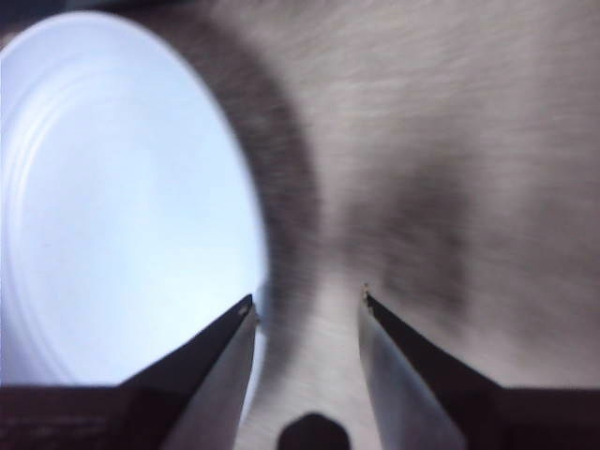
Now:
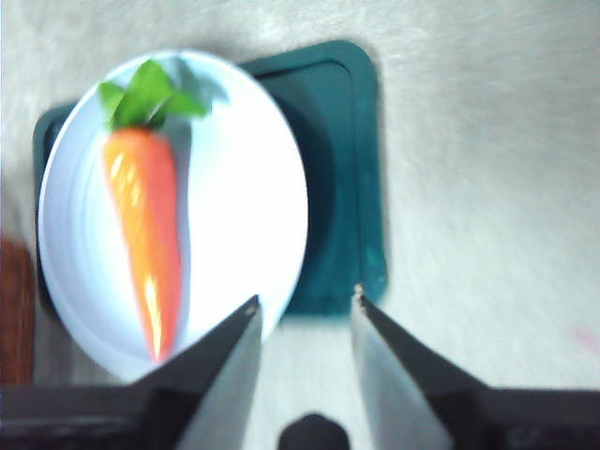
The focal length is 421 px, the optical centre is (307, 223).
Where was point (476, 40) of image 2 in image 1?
out of view
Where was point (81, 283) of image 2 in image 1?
out of view
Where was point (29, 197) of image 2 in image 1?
out of view
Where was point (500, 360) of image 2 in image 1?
out of view
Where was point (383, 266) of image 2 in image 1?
out of view
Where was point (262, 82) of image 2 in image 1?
out of view
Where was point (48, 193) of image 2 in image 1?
out of view
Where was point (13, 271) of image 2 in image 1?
out of view
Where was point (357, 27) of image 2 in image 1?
out of view
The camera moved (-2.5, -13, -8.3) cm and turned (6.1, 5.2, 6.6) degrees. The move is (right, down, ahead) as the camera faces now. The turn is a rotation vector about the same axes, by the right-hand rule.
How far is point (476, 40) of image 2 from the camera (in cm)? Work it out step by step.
Same point in image 1: out of view, so can't triangulate
Depth ~ 20.9 cm
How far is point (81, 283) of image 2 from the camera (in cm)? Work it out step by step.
Same point in image 1: out of view, so can't triangulate
Depth ~ 28.5 cm
